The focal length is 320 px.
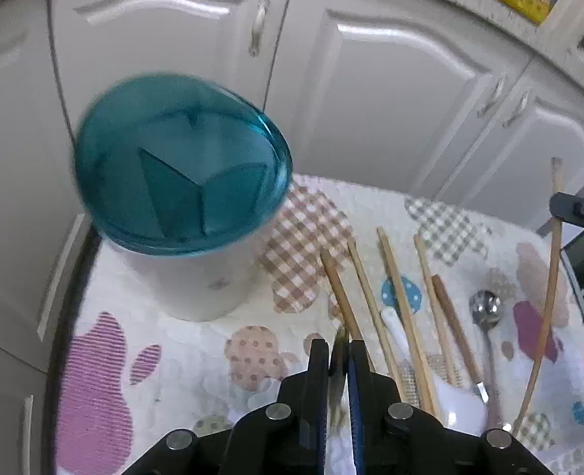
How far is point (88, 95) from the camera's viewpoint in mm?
518

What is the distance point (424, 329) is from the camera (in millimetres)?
260

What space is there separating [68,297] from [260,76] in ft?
2.250

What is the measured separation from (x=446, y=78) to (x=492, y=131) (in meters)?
0.179

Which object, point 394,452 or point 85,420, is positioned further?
point 85,420

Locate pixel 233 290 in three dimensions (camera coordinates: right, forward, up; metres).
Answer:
(-0.038, 0.202, -0.033)

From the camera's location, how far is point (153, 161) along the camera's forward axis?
194mm

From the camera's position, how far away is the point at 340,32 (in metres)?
0.448

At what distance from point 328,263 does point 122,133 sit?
198mm

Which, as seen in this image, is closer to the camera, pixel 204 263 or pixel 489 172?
pixel 204 263

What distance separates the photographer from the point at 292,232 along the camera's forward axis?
29.8cm

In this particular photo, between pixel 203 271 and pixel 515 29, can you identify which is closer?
pixel 203 271

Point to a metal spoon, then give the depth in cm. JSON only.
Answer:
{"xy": [485, 307], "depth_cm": 27.2}

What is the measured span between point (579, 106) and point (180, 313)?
2.709 ft

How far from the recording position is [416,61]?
0.474 meters

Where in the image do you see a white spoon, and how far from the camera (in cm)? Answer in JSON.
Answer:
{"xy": [399, 336], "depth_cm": 24.9}

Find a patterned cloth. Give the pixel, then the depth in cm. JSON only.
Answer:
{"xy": [96, 392], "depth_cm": 18.4}

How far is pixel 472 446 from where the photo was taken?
58 millimetres

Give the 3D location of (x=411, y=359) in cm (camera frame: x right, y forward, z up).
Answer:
(9.8, 23.7, -10.0)

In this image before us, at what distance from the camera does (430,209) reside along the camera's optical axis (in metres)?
0.353
